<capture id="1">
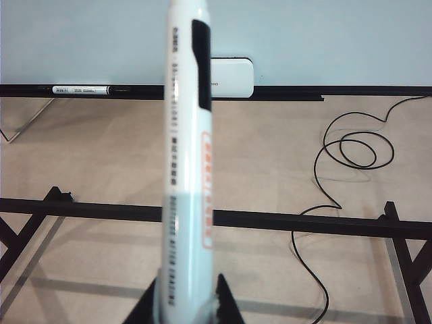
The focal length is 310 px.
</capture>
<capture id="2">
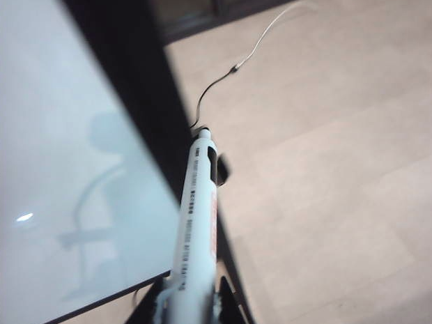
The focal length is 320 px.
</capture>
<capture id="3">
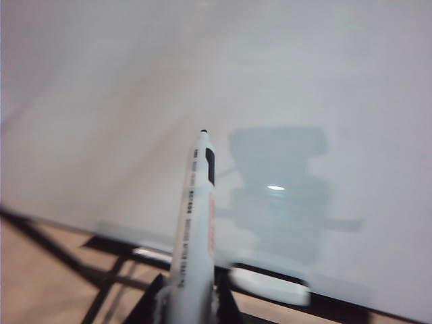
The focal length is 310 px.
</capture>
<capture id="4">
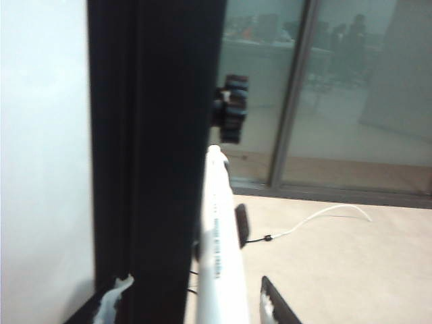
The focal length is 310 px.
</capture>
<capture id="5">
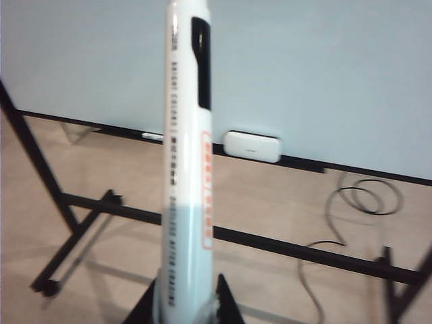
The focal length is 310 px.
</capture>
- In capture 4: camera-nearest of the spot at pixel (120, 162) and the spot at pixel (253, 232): spot at pixel (120, 162)
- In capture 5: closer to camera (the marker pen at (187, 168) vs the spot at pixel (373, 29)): marker pen at (187, 168)
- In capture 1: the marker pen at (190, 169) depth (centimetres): 8.4
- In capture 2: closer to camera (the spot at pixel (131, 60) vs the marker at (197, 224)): marker at (197, 224)
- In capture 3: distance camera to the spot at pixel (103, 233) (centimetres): 69.4
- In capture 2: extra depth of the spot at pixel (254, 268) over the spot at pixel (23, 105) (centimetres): 92.1
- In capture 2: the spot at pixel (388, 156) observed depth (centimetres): 125.8
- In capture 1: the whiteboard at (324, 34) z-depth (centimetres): 42.9
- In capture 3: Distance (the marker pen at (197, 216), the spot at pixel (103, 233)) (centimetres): 64.1
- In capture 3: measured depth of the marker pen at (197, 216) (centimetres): 12.1
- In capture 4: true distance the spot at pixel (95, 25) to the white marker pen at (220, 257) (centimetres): 7.5
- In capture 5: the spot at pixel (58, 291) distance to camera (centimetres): 122.2
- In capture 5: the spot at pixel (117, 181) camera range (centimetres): 170.1
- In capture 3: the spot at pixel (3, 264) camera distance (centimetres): 162.6
